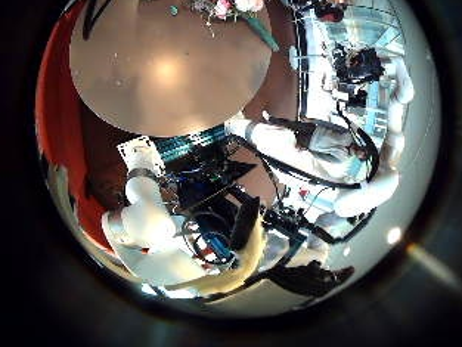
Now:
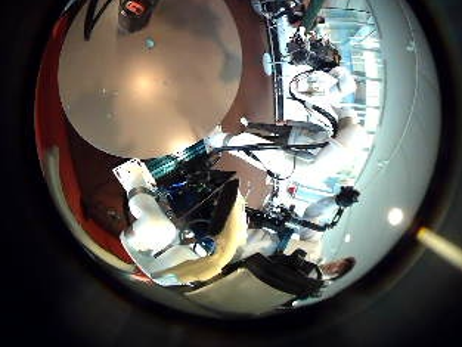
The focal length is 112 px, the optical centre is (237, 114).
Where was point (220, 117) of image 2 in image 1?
[245, 101]
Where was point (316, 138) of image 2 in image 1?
[340, 139]
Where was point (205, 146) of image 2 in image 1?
[225, 133]
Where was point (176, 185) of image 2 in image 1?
[187, 171]
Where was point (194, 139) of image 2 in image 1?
[213, 123]
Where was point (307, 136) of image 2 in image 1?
[331, 137]
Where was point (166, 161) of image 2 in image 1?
[179, 143]
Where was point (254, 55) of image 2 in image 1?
[280, 47]
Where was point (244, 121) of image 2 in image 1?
[266, 115]
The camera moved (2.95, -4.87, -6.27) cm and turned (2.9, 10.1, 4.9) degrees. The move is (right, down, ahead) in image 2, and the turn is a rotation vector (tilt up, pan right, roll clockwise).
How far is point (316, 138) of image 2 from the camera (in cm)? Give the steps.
Match in image 1: (340, 139)
Lens distortion: too large to triangulate
Depth ≈ 120.2 cm
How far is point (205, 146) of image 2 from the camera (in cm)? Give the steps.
Match in image 1: (225, 133)
Lens distortion: small
Corrected for the turn = (225, 133) rotated by (-2.9, -10.1, -4.9) degrees = (206, 142)
Shift in y = 142 − 146 = -4 px, too small to triangulate
Depth ≈ 60.0 cm
